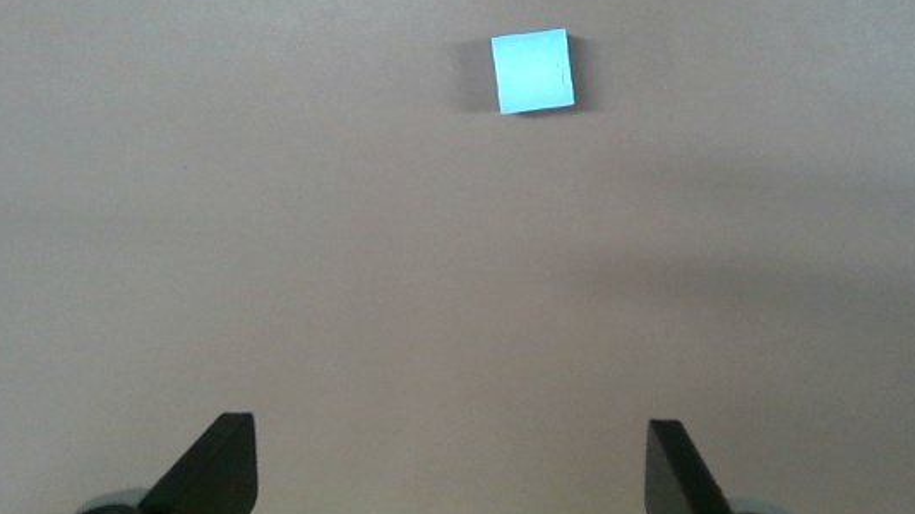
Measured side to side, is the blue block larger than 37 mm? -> yes
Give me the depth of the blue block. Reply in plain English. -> It's 520 mm away.
